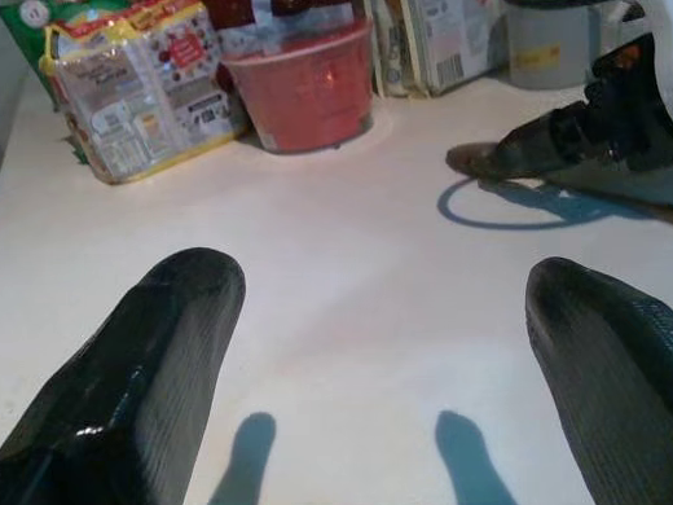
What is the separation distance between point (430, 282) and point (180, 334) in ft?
0.626

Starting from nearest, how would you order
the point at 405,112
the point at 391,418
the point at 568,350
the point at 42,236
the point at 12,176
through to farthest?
the point at 568,350, the point at 391,418, the point at 42,236, the point at 405,112, the point at 12,176

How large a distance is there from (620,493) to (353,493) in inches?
4.37

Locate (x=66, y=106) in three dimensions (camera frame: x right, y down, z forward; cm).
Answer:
(-22.6, -12.2, 43.4)

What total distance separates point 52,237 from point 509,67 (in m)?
0.434

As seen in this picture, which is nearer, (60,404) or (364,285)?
(60,404)

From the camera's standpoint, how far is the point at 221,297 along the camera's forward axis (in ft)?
0.310

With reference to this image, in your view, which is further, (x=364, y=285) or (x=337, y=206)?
(x=337, y=206)

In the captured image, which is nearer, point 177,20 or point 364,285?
point 364,285

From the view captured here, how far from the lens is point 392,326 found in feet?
0.762

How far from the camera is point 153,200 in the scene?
0.421m

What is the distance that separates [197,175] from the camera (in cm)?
44.8

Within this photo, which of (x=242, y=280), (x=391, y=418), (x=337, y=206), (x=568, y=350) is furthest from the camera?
(x=337, y=206)

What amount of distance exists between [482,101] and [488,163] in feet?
0.455

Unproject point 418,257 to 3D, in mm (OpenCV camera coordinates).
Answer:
(42, 2, 272)

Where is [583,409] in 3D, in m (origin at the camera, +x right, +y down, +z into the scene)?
(0.039, 0.025, 0.083)

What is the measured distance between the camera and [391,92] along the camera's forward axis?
0.508 m

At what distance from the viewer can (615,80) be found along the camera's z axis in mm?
224

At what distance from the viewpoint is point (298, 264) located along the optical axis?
0.292 m

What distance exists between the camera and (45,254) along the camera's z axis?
0.379 meters

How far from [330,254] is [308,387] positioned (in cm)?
9.8

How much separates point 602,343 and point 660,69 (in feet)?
0.595

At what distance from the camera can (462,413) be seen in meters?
0.186
